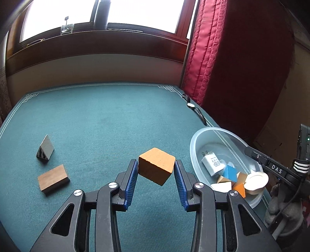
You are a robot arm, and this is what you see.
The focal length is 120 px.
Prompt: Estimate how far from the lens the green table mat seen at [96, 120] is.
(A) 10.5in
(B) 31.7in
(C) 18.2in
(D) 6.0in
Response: A

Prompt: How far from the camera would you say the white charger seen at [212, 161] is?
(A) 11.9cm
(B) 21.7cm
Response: B

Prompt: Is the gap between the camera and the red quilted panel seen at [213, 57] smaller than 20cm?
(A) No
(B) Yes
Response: A

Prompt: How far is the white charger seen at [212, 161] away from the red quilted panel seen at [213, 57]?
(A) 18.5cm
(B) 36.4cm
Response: B

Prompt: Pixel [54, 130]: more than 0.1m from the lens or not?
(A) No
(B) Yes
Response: B

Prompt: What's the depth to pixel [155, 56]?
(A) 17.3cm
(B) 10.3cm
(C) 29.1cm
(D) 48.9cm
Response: D

